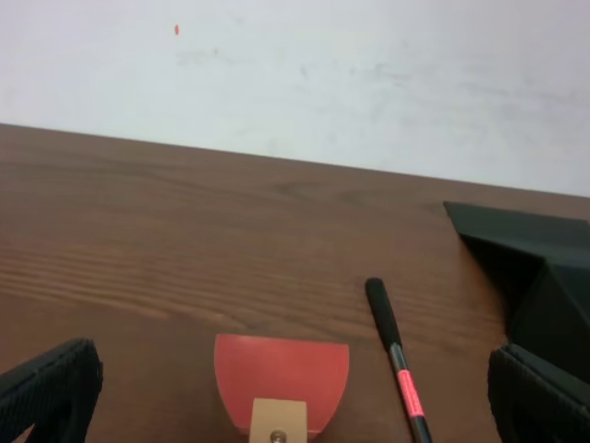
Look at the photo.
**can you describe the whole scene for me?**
a dark brown wood-grain surface sits in front of a plain white background. on it there's a red piece with a tan block-like part at its near edge, a slim black and red stick, and a dark angular object on the right. two black gripper fingers poke in from the bottom corners.

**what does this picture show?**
it's a gripper's view of a brown wooden surface with a few red and black items on it.

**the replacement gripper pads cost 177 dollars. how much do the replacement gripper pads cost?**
they cost 177 dollars.

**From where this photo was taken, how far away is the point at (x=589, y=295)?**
approx. 308 mm

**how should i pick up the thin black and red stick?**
grip it gently across its narrow width near the middle so it doesn't roll or slip.

